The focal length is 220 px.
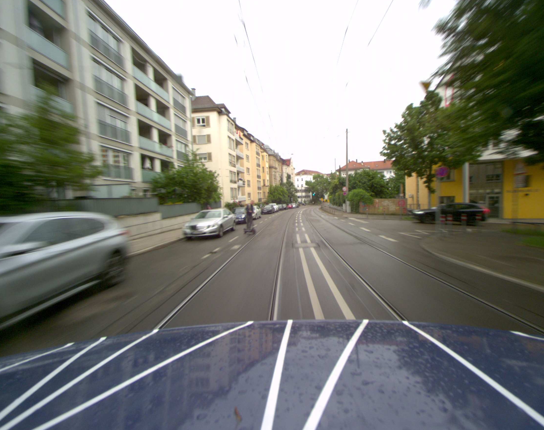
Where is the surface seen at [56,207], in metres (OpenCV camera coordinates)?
(-7.66, -0.29, 8.72)

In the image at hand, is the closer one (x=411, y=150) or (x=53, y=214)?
(x=53, y=214)

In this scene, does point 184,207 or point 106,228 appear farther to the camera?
point 184,207

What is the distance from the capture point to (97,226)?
16.3 feet

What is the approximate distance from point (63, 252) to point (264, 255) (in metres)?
4.80

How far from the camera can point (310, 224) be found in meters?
17.4

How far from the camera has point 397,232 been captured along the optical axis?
1233cm

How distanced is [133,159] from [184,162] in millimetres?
5021

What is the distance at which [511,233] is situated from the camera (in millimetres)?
11059

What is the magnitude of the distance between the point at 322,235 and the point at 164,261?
24.2 ft

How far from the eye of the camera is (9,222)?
27.1ft

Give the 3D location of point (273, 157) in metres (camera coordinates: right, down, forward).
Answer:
(0.71, -18.07, 70.16)

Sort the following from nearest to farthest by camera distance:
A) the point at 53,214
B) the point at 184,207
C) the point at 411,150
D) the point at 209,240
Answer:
the point at 53,214 < the point at 209,240 < the point at 184,207 < the point at 411,150

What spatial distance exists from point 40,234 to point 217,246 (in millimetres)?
6315

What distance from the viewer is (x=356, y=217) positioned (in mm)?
22098

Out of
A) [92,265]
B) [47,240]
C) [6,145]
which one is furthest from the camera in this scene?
[6,145]

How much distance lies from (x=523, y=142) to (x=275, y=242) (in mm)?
12565

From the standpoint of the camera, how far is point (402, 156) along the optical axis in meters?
17.8

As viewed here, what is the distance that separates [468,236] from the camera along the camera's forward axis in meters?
11.0

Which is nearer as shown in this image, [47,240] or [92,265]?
[47,240]

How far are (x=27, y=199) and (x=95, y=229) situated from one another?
249 inches

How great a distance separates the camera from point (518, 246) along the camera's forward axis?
8139 millimetres

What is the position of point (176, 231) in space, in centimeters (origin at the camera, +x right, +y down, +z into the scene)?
(-624, 110, 1552)
